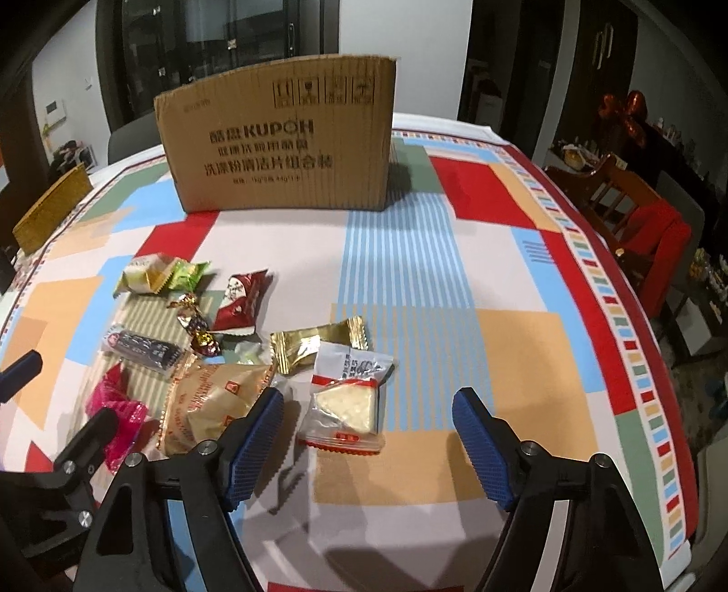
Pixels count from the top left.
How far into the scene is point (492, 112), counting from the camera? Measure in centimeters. 244.6cm
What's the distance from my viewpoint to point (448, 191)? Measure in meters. 0.299m
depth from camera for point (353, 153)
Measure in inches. 8.2in
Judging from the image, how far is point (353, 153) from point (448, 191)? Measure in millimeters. 139mm
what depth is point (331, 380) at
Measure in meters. 0.150m
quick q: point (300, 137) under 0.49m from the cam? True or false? true
